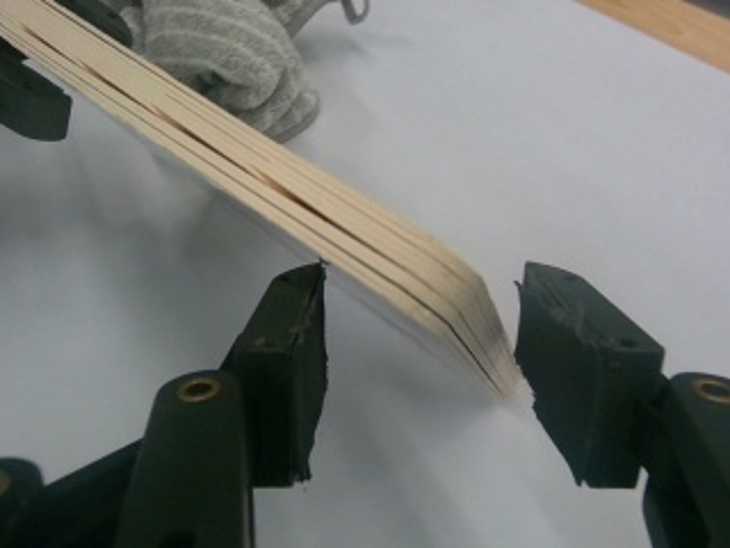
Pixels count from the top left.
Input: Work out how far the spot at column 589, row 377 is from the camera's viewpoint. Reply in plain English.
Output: Close to 7.3 cm.
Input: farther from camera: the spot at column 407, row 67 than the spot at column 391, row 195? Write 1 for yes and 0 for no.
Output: 1
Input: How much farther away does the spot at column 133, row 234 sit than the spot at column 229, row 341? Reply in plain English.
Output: Just about 4.5 cm.
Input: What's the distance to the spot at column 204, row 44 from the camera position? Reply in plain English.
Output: The depth is 22.9 cm.
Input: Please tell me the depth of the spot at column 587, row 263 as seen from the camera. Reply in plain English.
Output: About 21.5 cm.
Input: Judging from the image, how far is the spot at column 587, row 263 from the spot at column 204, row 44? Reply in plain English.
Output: Roughly 19.9 cm.
